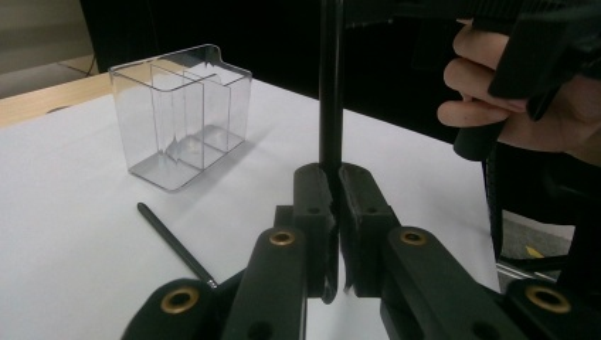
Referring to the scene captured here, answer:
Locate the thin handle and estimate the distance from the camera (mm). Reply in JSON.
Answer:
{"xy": [329, 91], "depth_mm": 85}

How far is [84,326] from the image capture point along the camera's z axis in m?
0.180

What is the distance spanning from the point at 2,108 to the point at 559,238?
1955 mm

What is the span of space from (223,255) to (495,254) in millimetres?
269

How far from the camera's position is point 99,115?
359 mm

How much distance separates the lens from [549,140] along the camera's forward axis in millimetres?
222

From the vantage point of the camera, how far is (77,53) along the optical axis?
1.364 meters

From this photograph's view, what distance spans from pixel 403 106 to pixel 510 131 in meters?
0.621

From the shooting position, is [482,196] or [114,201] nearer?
[114,201]

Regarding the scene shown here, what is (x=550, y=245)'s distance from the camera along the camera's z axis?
1.388m

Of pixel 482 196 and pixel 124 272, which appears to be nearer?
pixel 124 272

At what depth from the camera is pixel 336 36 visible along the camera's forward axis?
8.3cm

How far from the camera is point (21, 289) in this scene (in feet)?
0.622

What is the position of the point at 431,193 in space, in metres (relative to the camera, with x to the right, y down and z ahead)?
(0.153, 0.027, 0.361)

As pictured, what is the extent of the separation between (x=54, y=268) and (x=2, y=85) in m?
1.461

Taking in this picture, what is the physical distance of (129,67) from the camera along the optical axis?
247 millimetres

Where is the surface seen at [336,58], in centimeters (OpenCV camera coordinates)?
(1.0, -3.0, 8.3)
